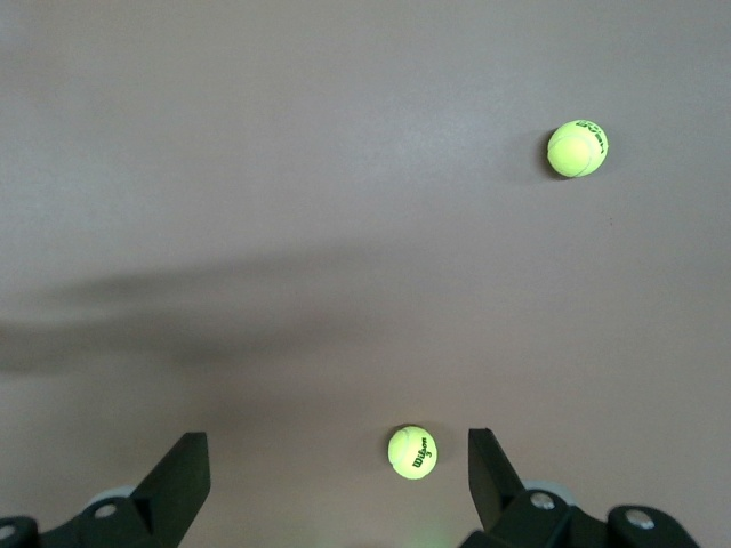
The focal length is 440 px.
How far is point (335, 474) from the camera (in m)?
0.658
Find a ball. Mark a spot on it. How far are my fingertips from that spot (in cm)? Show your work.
Where the fingertips would meet: at (339, 436), depth ≈ 16.4 cm
Ball: at (577, 145), depth ≈ 51.5 cm
Ahead = object depth - fingertip depth = 51.5 - 16.4 = 35.1 cm
Right of the fingertips ≈ 25.6 cm
Down from the fingertips ≈ -21.3 cm
Distance = sqrt(ahead^2 + right^2 + down^2) = sqrt(35.1^2 + 25.6^2 + (-21.3)^2) = 48.4 cm
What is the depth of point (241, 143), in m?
0.570
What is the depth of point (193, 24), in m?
0.544
